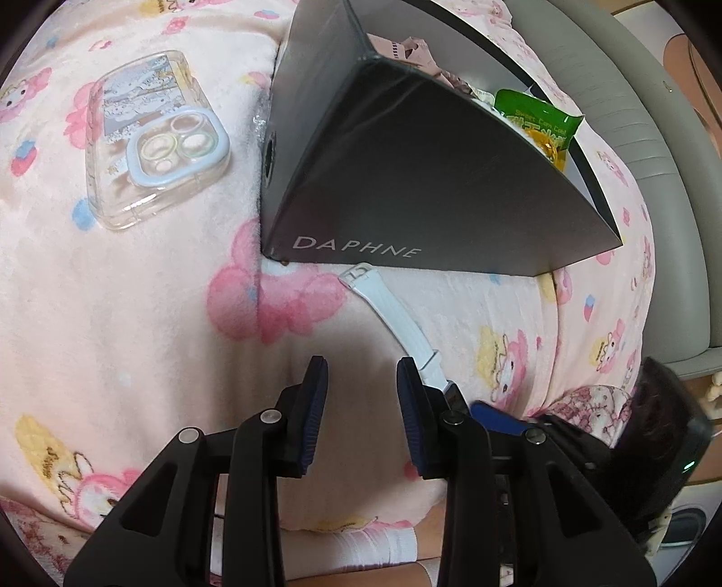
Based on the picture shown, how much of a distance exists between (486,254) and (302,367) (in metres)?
0.141

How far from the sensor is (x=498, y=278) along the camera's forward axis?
23.5cm

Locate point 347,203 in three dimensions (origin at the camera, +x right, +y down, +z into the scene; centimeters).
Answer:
(-0.5, -3.5, 10.1)

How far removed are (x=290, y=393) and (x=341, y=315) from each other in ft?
0.205

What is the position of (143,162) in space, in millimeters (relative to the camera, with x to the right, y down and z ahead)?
(-123, -76, 109)

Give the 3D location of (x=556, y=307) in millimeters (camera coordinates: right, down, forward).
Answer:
(244, 15, 282)

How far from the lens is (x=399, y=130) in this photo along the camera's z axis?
6.5 centimetres

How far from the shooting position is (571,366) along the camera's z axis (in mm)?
281

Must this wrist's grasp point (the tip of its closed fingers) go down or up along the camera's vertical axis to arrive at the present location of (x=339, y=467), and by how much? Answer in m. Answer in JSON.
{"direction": "down", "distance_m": 0.063}

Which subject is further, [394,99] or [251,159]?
[251,159]

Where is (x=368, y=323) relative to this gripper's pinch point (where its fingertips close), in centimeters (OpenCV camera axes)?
(0.6, -1.9, 2.9)

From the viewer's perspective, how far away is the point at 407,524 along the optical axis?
155 millimetres

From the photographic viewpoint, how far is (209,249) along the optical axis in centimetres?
12.4

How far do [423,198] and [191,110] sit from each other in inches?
6.19

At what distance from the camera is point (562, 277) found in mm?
280

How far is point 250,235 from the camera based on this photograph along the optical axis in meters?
0.133

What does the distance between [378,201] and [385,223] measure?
0.020 m

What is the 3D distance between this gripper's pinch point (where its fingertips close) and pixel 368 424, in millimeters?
44

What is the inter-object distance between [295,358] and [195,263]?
7.0cm

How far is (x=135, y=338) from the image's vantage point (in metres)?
0.099

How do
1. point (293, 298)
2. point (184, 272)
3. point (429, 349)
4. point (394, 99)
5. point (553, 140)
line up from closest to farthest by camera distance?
point (394, 99), point (184, 272), point (293, 298), point (429, 349), point (553, 140)

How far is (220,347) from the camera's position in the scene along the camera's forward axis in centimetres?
11.8

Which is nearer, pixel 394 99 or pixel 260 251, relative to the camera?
pixel 394 99

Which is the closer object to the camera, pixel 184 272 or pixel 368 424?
pixel 184 272

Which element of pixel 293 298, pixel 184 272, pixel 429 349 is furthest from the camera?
pixel 429 349

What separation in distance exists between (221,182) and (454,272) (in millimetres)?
173

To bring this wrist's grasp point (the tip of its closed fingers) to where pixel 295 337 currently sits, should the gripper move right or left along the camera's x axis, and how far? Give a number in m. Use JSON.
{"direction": "left", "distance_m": 0.032}
